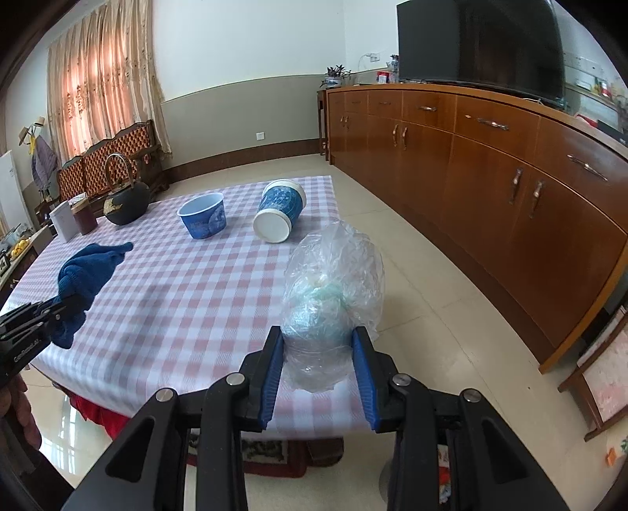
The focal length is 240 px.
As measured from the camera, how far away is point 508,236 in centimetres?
63.1

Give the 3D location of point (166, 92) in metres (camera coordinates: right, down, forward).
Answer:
(-1.597, -1.887, 1.647)

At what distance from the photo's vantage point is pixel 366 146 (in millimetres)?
1461

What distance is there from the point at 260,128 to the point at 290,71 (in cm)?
74.0

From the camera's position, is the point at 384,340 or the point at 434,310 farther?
the point at 434,310

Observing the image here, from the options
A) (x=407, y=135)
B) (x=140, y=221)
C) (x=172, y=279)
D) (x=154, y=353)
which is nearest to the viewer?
(x=154, y=353)

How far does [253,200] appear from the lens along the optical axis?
0.47 meters

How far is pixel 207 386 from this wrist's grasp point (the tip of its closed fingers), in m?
0.12

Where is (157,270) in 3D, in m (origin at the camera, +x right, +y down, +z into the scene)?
(-0.244, -0.001, 0.311)

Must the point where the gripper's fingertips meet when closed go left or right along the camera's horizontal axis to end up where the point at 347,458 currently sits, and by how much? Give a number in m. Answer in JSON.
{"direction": "right", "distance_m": 0.072}

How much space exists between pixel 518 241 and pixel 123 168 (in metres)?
3.13

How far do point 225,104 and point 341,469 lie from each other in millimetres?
2878

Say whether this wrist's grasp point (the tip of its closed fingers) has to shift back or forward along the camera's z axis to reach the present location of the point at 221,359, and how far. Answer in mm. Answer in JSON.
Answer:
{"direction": "forward", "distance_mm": 67}

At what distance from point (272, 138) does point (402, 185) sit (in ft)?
5.90

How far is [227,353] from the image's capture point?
0.20 metres

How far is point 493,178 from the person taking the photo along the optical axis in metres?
0.63

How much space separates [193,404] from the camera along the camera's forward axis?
0.205 ft

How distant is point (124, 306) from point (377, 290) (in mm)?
327

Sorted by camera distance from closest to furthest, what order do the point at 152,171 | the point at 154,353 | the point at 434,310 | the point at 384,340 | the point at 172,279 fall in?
the point at 154,353 → the point at 172,279 → the point at 384,340 → the point at 434,310 → the point at 152,171

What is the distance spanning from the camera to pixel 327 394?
168 mm

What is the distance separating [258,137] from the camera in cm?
231.4

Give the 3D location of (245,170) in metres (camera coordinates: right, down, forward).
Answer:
(-0.735, -1.029, 2.263)

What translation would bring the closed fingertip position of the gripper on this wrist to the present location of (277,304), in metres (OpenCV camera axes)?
(-0.042, -0.002, 0.117)

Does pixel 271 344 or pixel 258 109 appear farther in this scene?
pixel 258 109

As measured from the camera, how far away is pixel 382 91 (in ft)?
3.49

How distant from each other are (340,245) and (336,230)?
0.01 metres

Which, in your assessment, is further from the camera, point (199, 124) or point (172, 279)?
point (199, 124)
